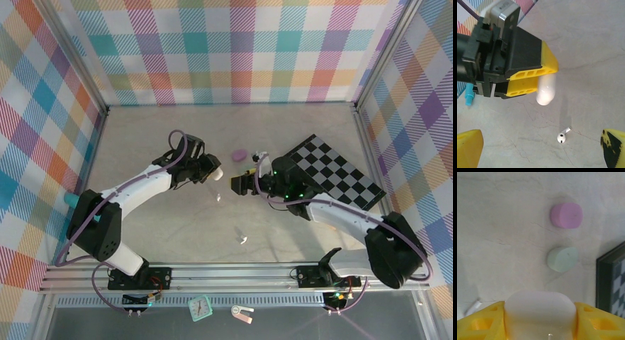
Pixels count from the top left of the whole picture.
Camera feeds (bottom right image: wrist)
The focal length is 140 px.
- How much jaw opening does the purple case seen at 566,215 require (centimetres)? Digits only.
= 3.9
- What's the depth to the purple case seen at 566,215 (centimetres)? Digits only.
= 21.7
